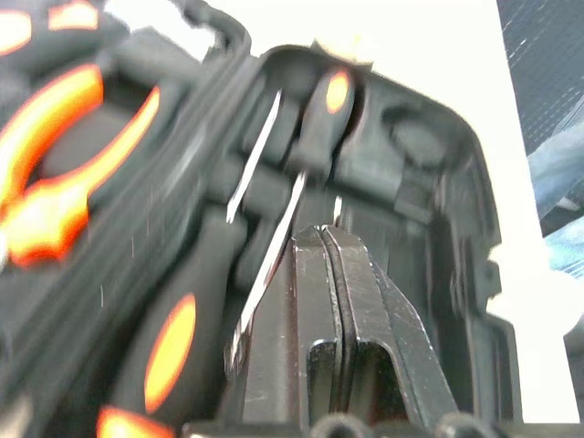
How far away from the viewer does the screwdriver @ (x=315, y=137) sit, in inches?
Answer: About 7.0 in from the camera.
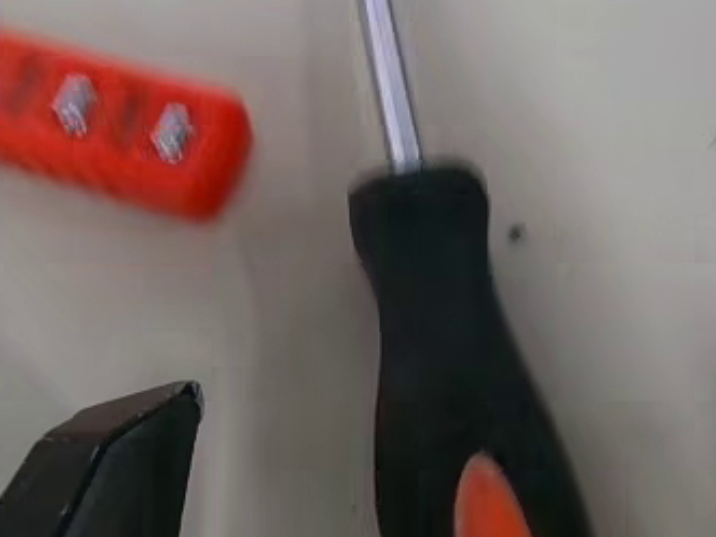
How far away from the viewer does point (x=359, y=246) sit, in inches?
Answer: About 4.4 in from the camera.
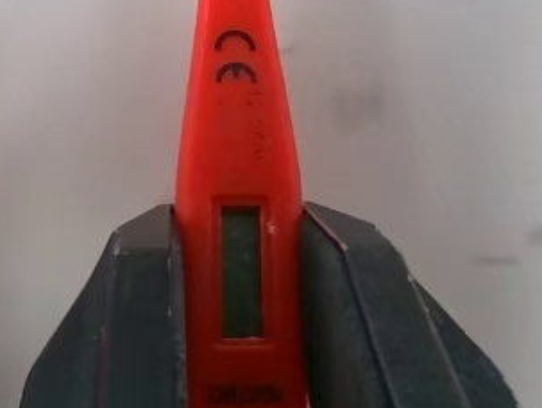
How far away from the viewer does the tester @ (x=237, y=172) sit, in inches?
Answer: About 3.5 in from the camera.
